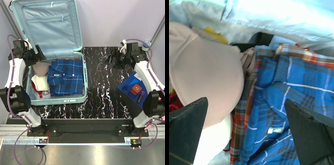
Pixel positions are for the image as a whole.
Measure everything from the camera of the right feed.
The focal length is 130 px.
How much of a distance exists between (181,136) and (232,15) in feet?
0.708

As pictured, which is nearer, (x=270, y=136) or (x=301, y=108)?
(x=301, y=108)

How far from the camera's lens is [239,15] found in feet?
0.778

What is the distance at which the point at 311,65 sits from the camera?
0.288 meters

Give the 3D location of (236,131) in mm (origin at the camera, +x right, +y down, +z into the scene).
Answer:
(-32, 108, 293)

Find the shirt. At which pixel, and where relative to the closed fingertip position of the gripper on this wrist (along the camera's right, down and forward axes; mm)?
(299,93), offset (100, 0, 116)

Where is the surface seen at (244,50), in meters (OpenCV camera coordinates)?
(-0.018, -0.079, 0.334)

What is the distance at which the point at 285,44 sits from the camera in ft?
0.905

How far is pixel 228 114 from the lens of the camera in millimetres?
268

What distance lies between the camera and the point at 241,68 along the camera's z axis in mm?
252

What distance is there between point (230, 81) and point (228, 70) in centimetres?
1.8

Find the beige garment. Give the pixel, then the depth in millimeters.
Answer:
[203, 75], 203 millimeters

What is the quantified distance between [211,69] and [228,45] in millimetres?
68

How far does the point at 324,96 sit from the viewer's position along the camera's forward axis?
1.029ft

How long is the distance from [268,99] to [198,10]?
0.641 feet

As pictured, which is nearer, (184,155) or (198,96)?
(184,155)

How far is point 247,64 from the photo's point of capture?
10.99 inches

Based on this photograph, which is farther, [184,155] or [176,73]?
[176,73]

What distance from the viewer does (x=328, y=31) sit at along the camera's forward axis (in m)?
0.294
